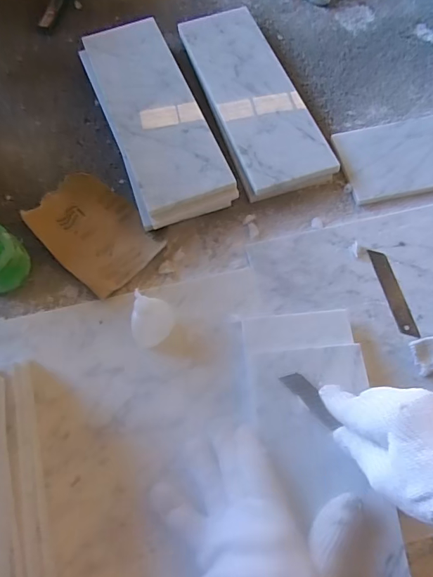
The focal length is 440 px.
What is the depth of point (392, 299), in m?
0.448
